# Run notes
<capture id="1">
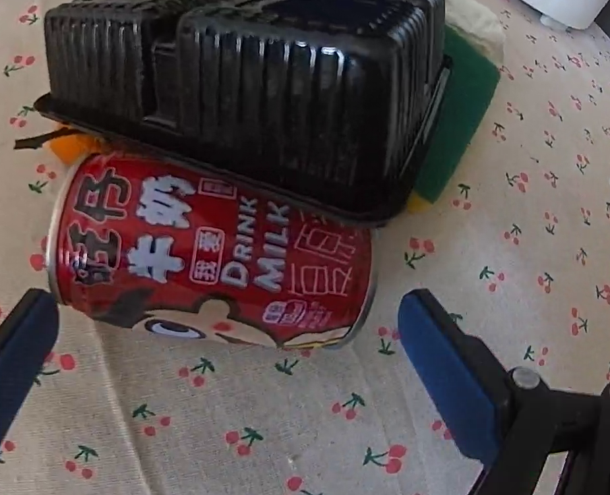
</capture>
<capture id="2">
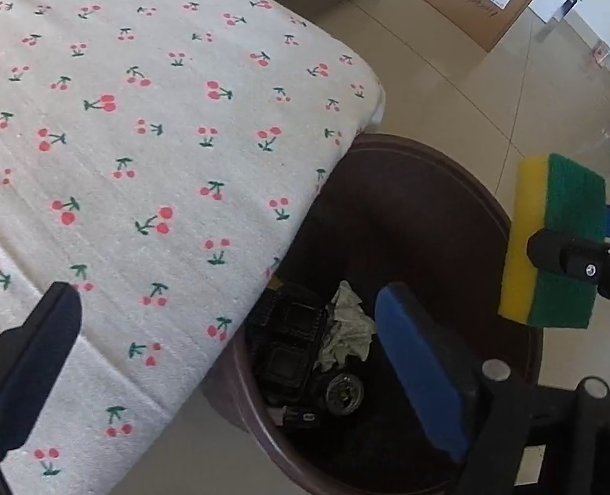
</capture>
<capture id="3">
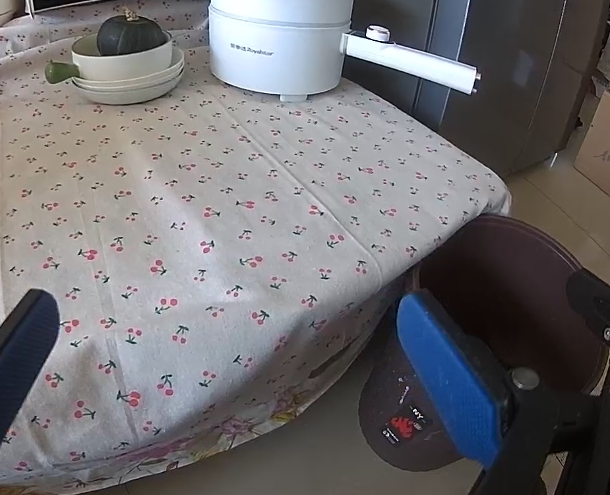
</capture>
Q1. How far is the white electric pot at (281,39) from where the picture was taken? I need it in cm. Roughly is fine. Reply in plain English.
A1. Estimated at 49 cm.

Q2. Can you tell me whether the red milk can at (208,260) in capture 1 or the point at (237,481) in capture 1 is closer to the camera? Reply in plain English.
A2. Looks like the red milk can at (208,260) in capture 1.

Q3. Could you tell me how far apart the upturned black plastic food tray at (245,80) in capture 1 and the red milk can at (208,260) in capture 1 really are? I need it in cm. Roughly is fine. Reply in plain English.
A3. It's about 4 cm.

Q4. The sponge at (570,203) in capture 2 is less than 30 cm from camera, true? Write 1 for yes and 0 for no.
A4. 1

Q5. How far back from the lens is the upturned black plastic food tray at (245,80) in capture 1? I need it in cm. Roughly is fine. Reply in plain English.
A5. Estimated at 7 cm.

